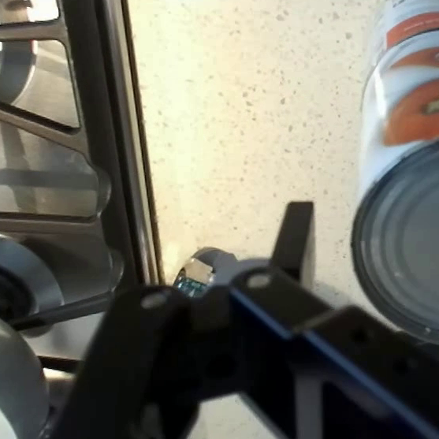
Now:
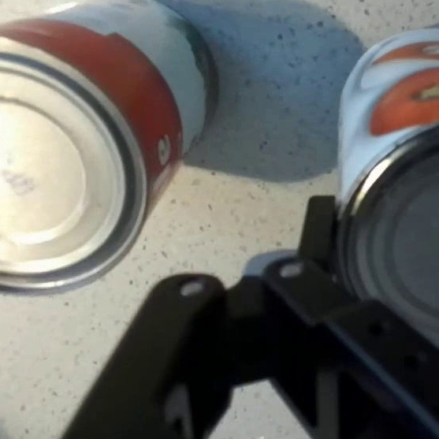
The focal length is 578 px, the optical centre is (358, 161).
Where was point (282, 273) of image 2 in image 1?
on the gripper
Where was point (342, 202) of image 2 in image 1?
moved
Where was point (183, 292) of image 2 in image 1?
on the gripper
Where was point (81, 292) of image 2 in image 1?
hidden
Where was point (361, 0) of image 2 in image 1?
out of view
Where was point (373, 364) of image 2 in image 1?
on the gripper
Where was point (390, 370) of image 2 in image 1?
on the gripper
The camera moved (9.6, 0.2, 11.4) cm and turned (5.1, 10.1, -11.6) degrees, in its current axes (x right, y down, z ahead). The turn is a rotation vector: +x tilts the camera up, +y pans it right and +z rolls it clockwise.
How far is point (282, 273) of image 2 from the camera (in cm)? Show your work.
In image 1: it moves with the camera, so can't triangulate
Depth by eye: about 11.7 cm
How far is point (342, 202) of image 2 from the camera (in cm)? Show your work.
In image 1: it moved, so can't triangulate
Depth by eye: about 14.2 cm
